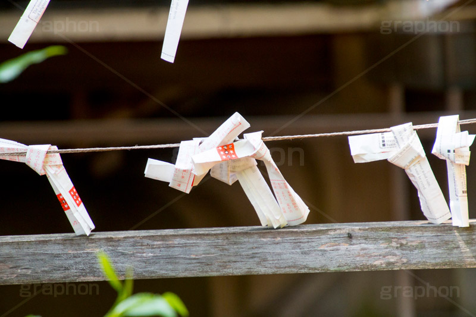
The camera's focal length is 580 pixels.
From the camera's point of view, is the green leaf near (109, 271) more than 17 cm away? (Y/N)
Y.

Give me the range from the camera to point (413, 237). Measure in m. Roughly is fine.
0.56

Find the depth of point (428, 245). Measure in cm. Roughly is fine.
56

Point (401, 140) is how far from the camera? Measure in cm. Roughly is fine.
56

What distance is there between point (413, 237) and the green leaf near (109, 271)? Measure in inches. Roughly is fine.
12

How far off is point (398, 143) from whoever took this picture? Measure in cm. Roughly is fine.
56

